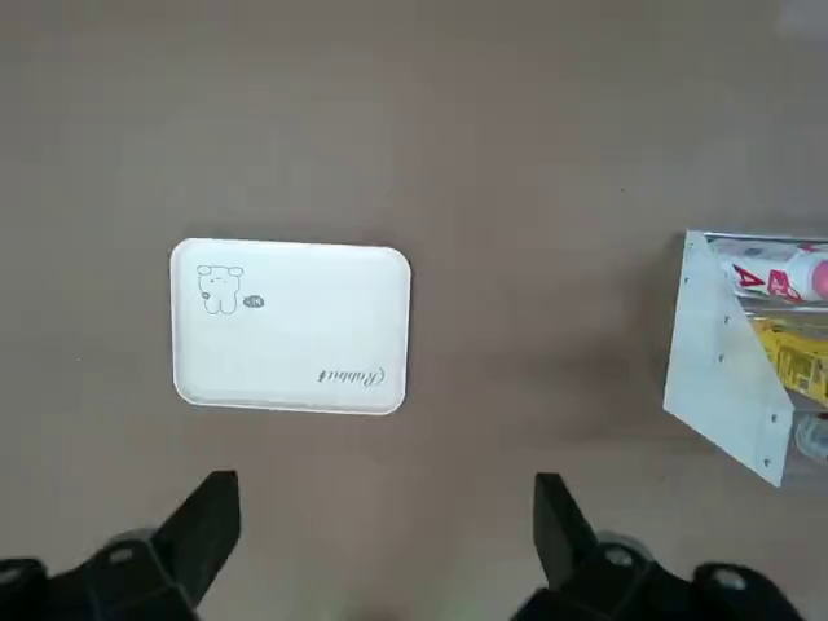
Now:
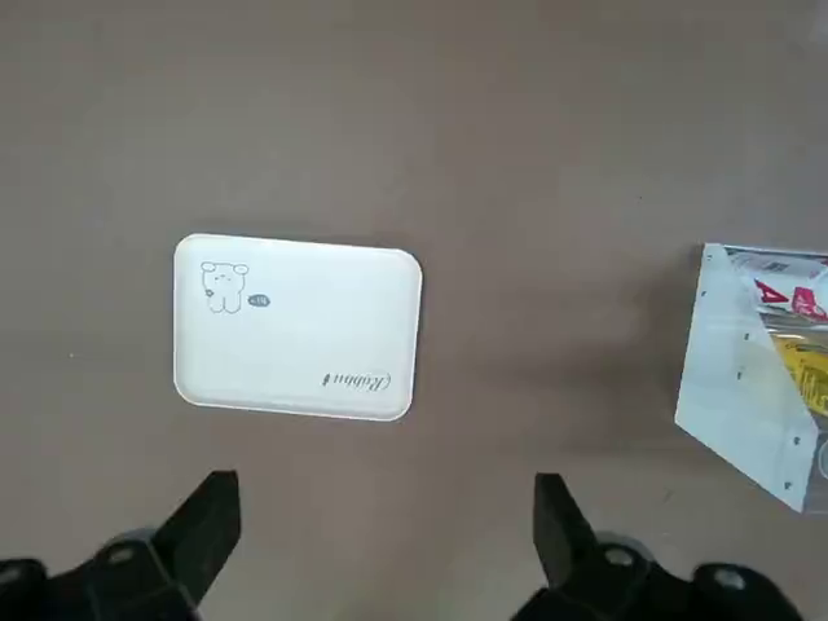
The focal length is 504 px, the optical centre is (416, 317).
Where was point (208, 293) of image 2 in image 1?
[205, 295]
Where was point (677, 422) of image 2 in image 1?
[665, 407]
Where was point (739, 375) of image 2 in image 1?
[720, 358]
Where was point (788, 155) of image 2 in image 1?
[764, 143]
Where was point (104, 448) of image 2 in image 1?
[108, 449]
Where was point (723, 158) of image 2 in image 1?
[701, 148]
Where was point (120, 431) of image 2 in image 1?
[124, 433]
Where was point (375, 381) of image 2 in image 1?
[369, 376]
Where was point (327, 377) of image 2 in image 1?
[323, 373]
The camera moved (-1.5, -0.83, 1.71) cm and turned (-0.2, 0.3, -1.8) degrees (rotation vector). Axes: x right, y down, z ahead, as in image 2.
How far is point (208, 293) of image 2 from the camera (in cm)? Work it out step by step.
In image 1: (205, 295)
Lens distortion: small
With the camera's turn undone = (205, 295) rotated by (0.2, -0.3, 1.8) degrees = (203, 287)
Shift in y = 287 - 293 = -6 px, too small to triangulate
Estimated depth ~ 63.4 cm
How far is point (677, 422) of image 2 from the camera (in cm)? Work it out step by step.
In image 1: (665, 407)
Lens distortion: small
With the camera's turn undone = (665, 407) rotated by (0.2, -0.3, 1.8) degrees = (659, 413)
Shift in x = 659 - 677 = -18 px
Pixels from centre = 659 - 416 = 243 px
Depth = (focal length * move right - pixels from centre * move ahead) / shift = (504 * (-1.5) - 243 * 1.71) / (-18) = (-756 - 415.53) / (-18) = -1171.53 / (-18) = 65.1 cm
